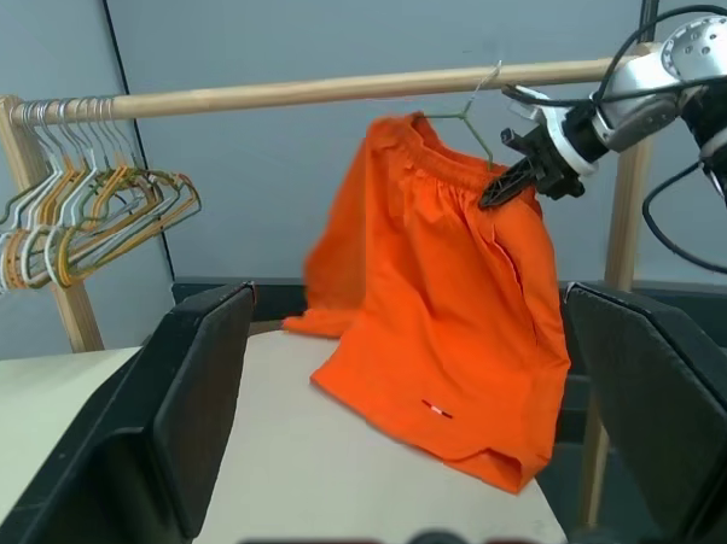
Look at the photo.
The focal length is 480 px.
the spot at (155, 422)-the spot at (616, 206) closer to camera	The spot at (155, 422)
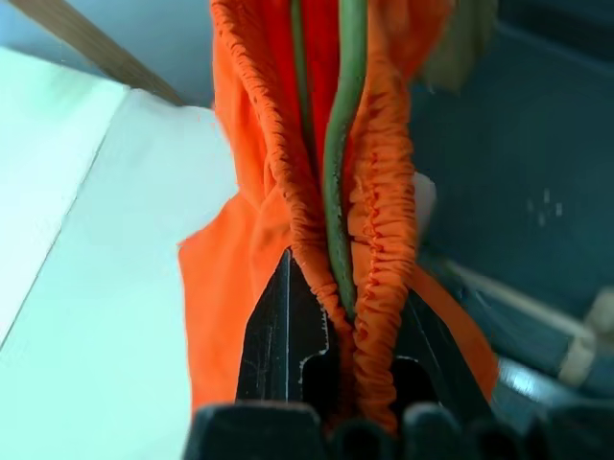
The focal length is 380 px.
the spot at (360, 169)-the spot at (73, 16) closer to camera	The spot at (360, 169)
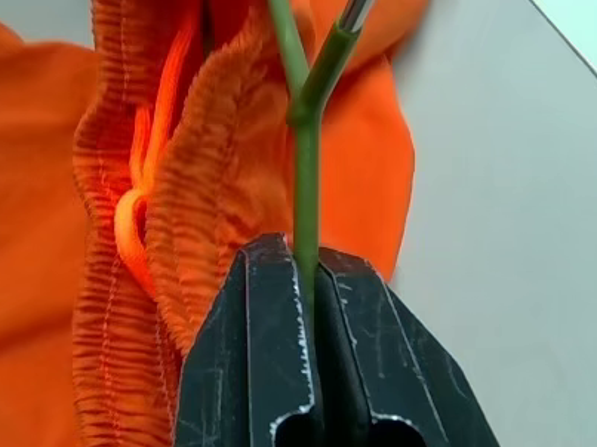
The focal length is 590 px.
the gathered waistband at (179, 188)-the spot at (381, 68) closer to camera	The gathered waistband at (179, 188)
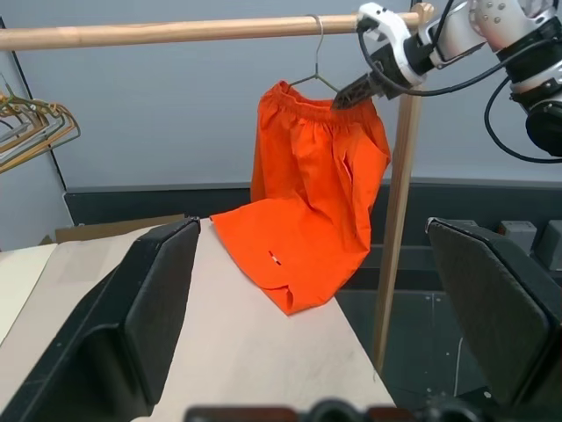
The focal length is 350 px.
the table at (255, 352)-the shorts at (307, 194) closer to camera	The table
